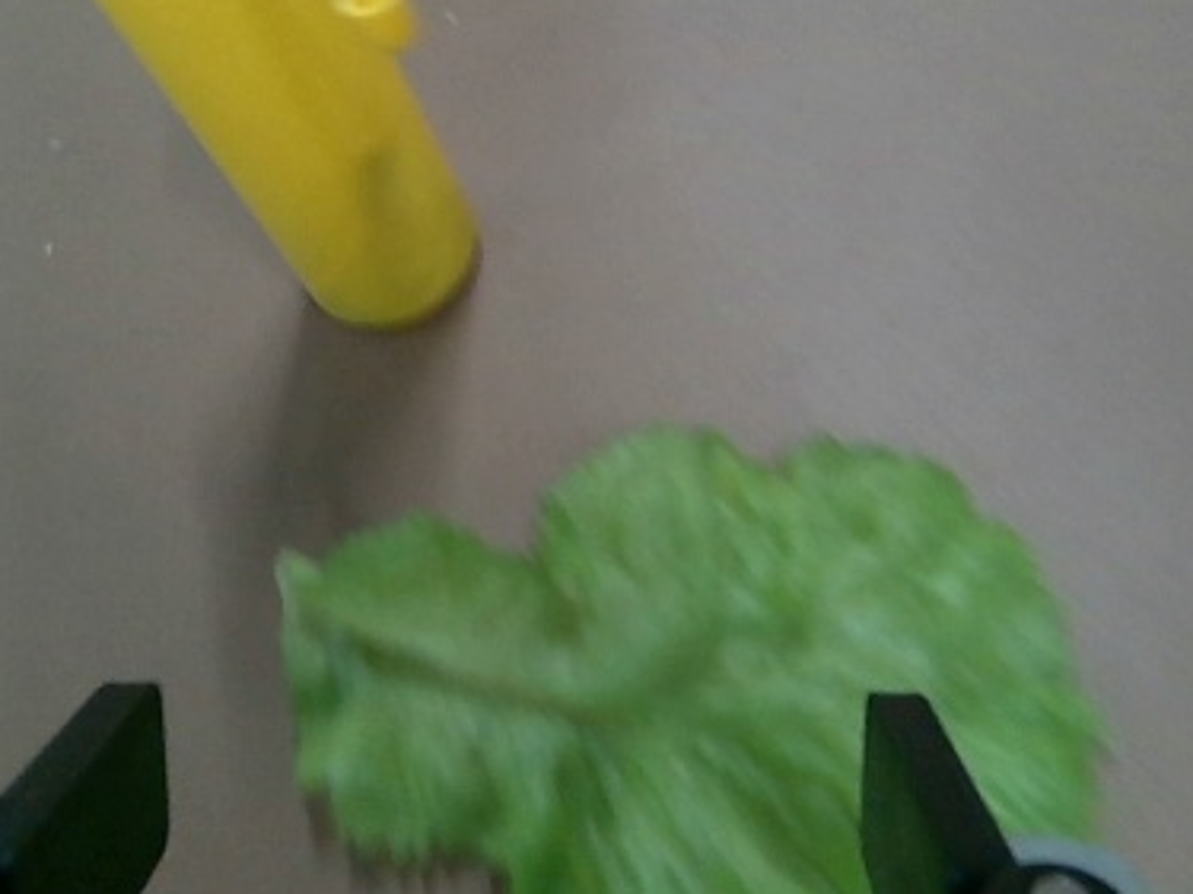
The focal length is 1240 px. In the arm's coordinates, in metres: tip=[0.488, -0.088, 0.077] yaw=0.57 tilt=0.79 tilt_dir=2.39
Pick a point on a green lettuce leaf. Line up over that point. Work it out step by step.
Green lettuce leaf: pixel (609, 720)
Where the gripper would land: (636, 834)
Gap right in the image: about -0.005 m
Gap up in the image: about 0.020 m
Image right, in the arm's axes = (cos(yaw), sin(yaw)) = (cos(0.57), sin(0.57)) = (0.842, 0.540)
Image up, in the arm's axes = (-sin(yaw), cos(yaw)) = (-0.540, 0.842)
Move = gap right * image right + gap up * image up = -0.005 * (0.842, 0.540) + 0.020 * (-0.540, 0.842) = (-0.015, 0.014) m
New position = tip + move = (0.488, -0.088) + (-0.015, 0.014) = (0.473, -0.074) m
Distance to move = sqrt((-0.015)^2 + 0.014^2) = 0.021 m
Lined up to begin with (within 0.02 m)? 0.021 >= 0.02, so no
